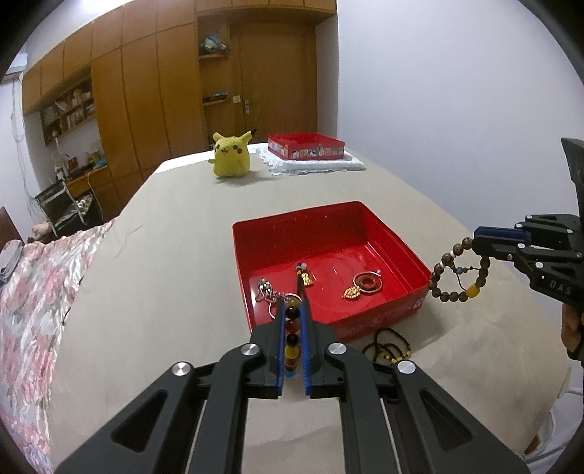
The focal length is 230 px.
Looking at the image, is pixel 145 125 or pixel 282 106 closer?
pixel 145 125

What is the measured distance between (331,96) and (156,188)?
216.6 cm

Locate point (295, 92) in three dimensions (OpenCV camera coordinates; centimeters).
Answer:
(4.2, -190.3, 226.7)

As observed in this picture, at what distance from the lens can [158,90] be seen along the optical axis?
1.370 meters

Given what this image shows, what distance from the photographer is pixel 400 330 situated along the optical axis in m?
0.277

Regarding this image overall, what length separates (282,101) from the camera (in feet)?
7.566

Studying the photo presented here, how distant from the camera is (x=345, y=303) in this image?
0.323 metres

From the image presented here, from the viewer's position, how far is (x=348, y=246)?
0.424 metres

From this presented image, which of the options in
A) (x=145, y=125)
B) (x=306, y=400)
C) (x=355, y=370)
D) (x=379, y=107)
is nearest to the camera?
(x=355, y=370)

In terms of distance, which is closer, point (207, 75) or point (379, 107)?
point (379, 107)

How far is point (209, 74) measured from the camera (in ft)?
5.274

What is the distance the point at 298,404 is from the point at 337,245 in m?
0.294

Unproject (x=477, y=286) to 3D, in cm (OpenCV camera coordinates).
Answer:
(18.0, 3.7, 16.0)

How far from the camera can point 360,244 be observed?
0.427 m

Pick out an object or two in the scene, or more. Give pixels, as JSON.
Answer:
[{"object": "brown wooden bead bracelet", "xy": [456, 269]}]

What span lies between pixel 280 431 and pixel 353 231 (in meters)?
0.373

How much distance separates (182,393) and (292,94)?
2941mm

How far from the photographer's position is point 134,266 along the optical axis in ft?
1.269
